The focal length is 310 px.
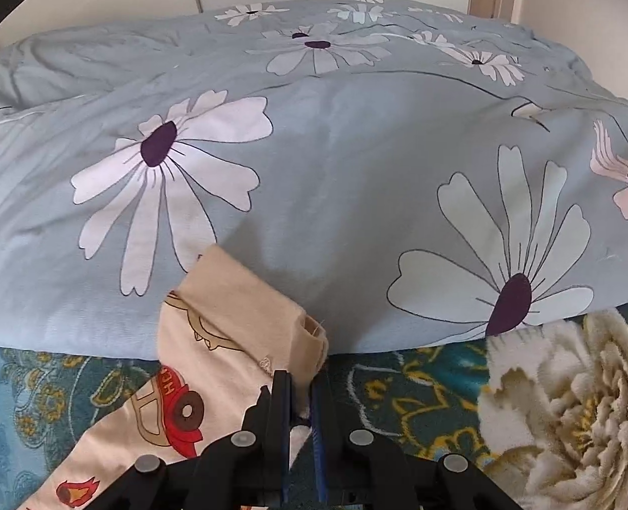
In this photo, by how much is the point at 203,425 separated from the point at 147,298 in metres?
0.09

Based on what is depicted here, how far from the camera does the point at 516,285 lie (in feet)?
0.51

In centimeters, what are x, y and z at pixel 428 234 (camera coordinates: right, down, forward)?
(6.5, -1.3, 16.7)

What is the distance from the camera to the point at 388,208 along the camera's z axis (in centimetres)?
17.8

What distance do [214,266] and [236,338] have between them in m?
0.04

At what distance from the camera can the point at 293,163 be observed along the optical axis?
0.20 m

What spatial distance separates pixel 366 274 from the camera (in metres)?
0.17

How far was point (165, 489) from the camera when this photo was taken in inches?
2.08

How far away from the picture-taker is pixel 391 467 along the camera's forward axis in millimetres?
61

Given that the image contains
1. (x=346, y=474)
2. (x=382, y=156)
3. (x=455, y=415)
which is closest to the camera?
(x=346, y=474)

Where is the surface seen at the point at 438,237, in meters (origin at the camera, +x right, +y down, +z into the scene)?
(0.071, -0.012, 0.166)

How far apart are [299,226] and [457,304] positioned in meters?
0.10

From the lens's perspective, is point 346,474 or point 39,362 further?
point 39,362

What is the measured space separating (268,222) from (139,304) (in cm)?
9.7

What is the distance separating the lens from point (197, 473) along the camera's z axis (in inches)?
2.22

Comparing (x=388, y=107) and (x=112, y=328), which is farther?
(x=388, y=107)

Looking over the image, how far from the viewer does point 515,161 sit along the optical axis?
0.582 feet

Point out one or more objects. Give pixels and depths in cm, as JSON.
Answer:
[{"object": "trouser leg", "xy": [177, 406], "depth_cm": 14.6}, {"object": "bunched grey-blue floral duvet", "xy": [322, 181], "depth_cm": 19.1}]
